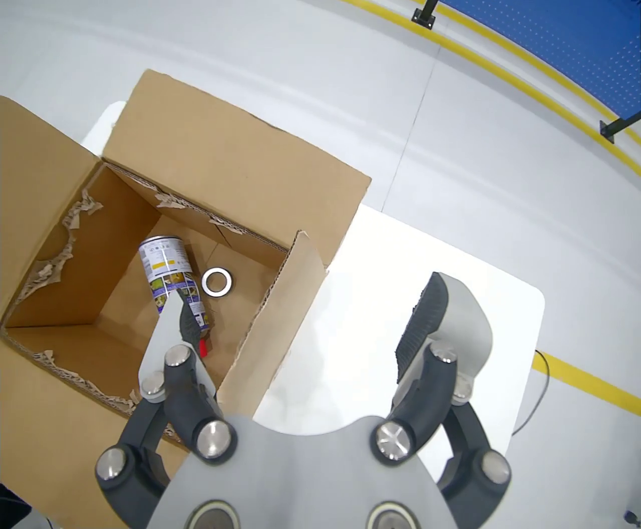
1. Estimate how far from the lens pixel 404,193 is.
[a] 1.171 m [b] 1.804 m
[a] 1.171 m
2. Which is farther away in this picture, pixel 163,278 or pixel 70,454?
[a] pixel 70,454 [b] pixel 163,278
[b] pixel 163,278
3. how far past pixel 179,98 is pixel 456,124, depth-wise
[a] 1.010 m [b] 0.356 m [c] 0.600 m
[a] 1.010 m
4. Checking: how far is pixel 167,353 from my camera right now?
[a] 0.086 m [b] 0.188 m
[a] 0.086 m
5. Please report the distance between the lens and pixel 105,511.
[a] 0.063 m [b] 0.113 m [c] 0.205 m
[c] 0.205 m
